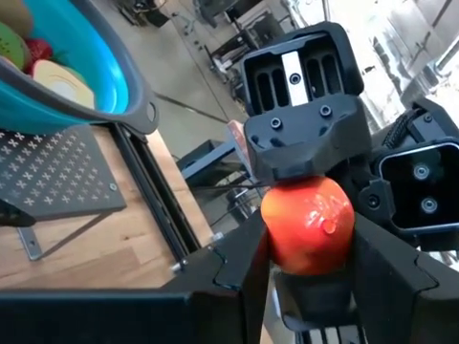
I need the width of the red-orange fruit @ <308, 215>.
2.6cm.
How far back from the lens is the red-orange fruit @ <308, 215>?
8.6cm.
